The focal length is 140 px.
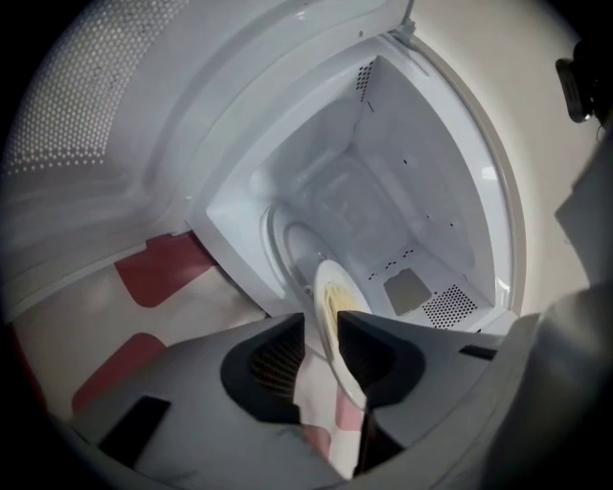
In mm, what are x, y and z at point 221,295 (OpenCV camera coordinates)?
(-74, 42, 100)

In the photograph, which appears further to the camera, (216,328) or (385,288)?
(385,288)

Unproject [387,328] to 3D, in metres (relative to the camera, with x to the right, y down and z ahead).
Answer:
(0.035, 0.042, 0.061)

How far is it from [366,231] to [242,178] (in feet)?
0.947

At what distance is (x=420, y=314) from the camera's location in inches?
6.96

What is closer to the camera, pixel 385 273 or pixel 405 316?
pixel 405 316

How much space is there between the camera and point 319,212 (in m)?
0.324

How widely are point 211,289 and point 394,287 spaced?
11.44 inches

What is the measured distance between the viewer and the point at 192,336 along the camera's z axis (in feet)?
0.220

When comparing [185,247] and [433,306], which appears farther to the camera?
[433,306]

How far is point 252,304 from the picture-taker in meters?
0.115

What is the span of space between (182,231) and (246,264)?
0.062 m

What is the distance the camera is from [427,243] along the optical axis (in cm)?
25.5

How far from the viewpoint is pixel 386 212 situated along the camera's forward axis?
0.308 meters

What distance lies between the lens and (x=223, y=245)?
9.5 cm

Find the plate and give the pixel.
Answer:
(325,276)

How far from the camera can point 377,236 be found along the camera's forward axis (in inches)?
12.92

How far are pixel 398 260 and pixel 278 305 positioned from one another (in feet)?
0.986
